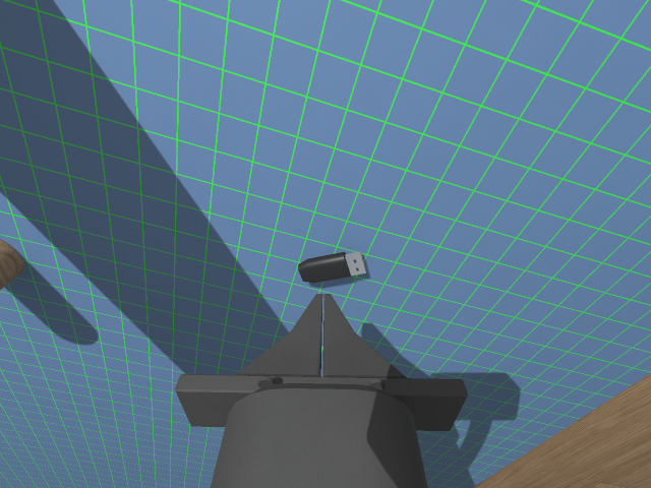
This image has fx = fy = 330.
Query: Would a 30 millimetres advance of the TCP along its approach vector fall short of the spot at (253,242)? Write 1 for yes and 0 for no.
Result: 1
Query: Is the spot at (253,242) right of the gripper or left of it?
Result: left
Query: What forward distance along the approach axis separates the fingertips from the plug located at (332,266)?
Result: around 3.5 centimetres
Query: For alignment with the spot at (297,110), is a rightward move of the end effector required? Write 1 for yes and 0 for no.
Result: 0
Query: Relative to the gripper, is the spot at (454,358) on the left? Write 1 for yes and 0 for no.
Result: 0
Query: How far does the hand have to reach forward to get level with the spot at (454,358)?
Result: around 4.0 centimetres
